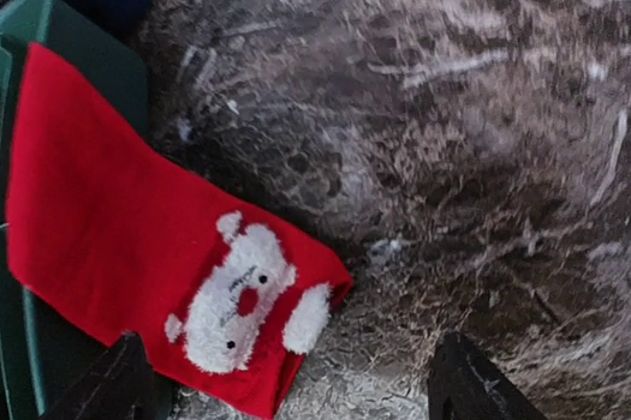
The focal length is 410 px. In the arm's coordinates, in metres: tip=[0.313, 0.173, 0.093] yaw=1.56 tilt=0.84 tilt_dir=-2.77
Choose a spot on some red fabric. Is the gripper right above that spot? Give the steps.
Red fabric: at (117, 243)
Where the gripper would land: (375, 322)
Gap right in the image ≈ -0.084 m
Gap up in the image ≈ 0.029 m
Image right, in the arm's axes = (cos(yaw), sin(yaw)) = (cos(1.56), sin(1.56)) = (0.011, 1.000)
Image up, in the arm's axes = (-sin(yaw), cos(yaw)) = (-1.000, 0.011)
Move = gap right × image right + gap up × image up = -0.084 × (0.011, 1.000) + 0.029 × (-1.000, 0.011) = (-0.030, -0.084) m
Target = tip + move = (0.313, 0.173) + (-0.030, -0.084) = (0.283, 0.089) m
Distance to move = √((-0.030)² + (-0.084)²) = 0.089 m
Lined up (within 0.02 m)? 0.089 ≥ 0.02, so no
